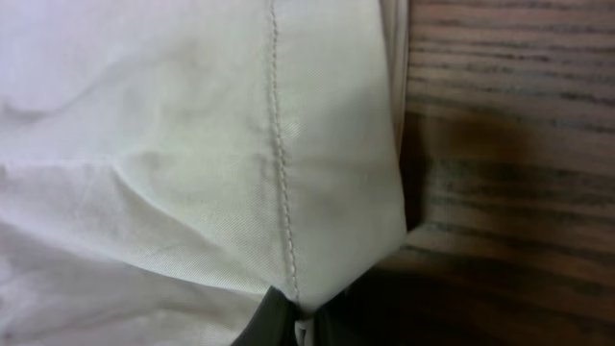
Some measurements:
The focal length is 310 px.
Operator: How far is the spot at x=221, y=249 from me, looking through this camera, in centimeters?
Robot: 10.8 cm.
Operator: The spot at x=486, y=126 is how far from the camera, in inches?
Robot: 3.2 in.
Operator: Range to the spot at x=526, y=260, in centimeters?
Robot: 7.8 cm.
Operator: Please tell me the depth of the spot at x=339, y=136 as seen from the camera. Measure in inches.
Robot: 3.7 in.
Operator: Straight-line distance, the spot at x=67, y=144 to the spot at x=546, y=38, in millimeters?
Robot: 181 mm.
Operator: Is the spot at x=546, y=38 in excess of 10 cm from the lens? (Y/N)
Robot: N.
